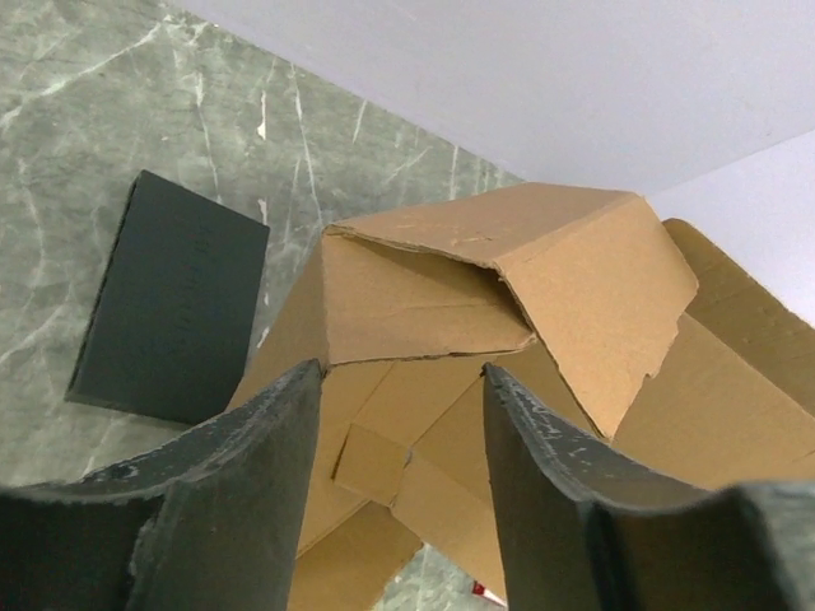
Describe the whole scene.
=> Two dark gripper fingers reach in from the bottom of the view toward an open brown cardboard box with bent flaps. A flat, dark rectangular object lies on a green-grey marbled surface to the left. A plain pale surface fills the upper right.
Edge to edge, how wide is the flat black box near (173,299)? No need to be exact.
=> 10 cm.
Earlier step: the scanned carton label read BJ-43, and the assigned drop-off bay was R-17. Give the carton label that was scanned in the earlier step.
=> BJ-43
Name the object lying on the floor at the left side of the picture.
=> A flat black box
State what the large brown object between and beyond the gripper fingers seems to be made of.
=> Cardboard
